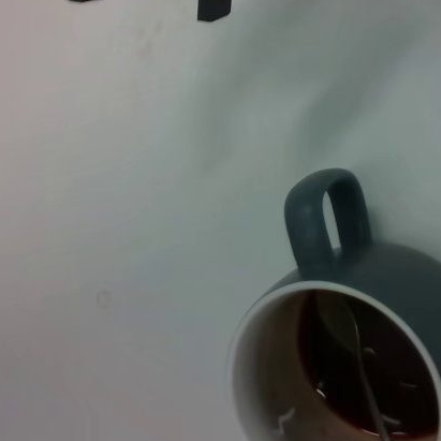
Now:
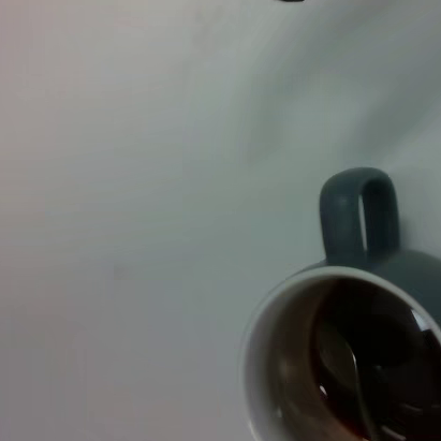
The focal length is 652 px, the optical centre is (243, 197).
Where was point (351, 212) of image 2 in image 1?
[314, 222]
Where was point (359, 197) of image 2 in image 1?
[324, 202]
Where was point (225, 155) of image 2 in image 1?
[189, 167]
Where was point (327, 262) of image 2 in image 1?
[299, 273]
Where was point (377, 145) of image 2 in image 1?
[334, 138]
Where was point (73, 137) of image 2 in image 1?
[35, 169]
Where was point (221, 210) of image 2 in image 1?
[193, 223]
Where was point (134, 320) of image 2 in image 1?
[127, 341]
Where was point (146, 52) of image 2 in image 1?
[93, 73]
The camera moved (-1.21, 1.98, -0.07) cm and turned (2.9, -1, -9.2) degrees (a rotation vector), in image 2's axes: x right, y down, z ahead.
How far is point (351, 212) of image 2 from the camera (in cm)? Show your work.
Same point in image 1: (314, 222)
Lens distortion: small
Corrected for the turn = (314, 222) rotated by (-2.9, 1, 9.2) degrees = (318, 267)
Disparity in y = 267 − 212 = 55 px
Pixels from centre = 267 − 197 = 70 px
Depth = (focal length × move down − pixels from centre × move ahead) ÷ disparity = (652 × 1.98 − 70 × (-0.07)) ÷ 55 = (1290.96 − (-4.9)) ÷ 55 = 1295.86 ÷ 55 = 23.6 cm
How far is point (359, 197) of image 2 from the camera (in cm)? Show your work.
Same point in image 1: (324, 202)
Lens distortion: small
Corrected for the turn = (324, 202) rotated by (-2.9, 1, 9.2) degrees = (331, 249)
Disparity in y = 249 − 197 = 52 px
Pixels from centre = 249 − 197 = 52 px
Depth = (focal length × move down − pixels from centre × move ahead) ÷ disparity = (652 × 1.98 − 52 × (-0.07)) ÷ 52 = (1290.96 − (-3.64)) ÷ 52 = 1294.6 ÷ 52 = 24.9 cm
